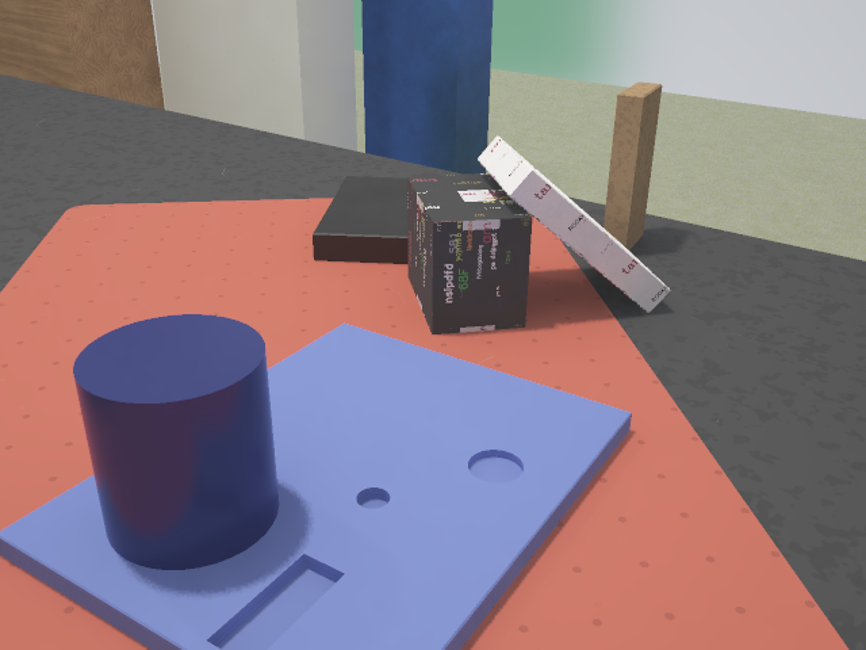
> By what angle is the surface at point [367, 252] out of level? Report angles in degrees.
90
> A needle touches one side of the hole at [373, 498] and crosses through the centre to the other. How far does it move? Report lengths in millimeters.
11
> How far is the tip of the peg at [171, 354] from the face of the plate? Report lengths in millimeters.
55
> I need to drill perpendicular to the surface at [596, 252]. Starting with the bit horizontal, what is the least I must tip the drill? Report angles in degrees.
0
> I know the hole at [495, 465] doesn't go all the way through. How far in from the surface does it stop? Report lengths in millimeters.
3
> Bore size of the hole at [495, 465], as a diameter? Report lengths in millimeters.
19
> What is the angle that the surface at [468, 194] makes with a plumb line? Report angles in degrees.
90
